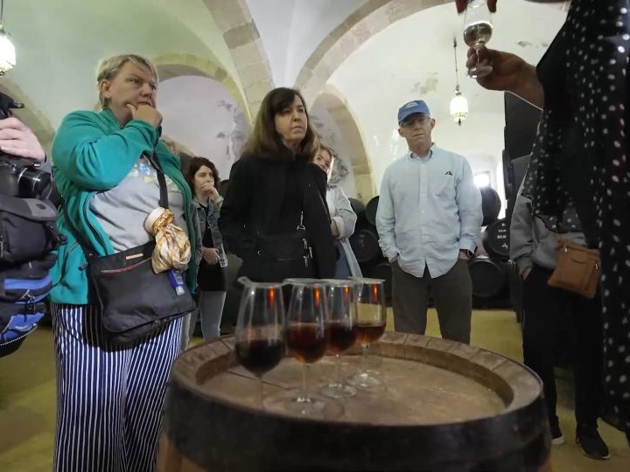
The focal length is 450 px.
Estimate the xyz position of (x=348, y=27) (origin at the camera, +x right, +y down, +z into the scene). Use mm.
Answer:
(408, -2543, 5470)

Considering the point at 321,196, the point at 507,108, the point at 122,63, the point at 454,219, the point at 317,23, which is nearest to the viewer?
the point at 122,63

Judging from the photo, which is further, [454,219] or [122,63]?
[454,219]

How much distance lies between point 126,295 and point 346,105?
8.08 metres

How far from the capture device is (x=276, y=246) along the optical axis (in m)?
1.95

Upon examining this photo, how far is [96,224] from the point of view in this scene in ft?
4.41

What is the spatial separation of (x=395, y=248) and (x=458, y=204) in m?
0.46

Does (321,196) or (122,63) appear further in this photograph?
(321,196)

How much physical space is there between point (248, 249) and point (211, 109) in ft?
26.2

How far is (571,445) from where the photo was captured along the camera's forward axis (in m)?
2.27

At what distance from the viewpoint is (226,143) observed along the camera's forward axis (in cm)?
1009

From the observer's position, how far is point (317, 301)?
94 cm

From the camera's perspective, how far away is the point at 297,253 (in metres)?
1.96

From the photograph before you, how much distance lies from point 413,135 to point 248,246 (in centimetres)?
136

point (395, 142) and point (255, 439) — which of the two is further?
point (395, 142)

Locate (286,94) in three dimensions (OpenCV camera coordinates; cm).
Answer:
(-13, -66, 208)

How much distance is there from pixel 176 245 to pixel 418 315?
175 cm

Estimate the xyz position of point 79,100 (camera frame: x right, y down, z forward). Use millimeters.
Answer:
(-3909, -2239, 7345)

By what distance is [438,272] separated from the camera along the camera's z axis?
262 centimetres

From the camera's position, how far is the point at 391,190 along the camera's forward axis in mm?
2925

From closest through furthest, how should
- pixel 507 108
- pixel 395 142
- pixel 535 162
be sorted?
pixel 535 162
pixel 507 108
pixel 395 142

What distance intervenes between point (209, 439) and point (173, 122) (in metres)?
9.59

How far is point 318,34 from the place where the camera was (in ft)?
18.3
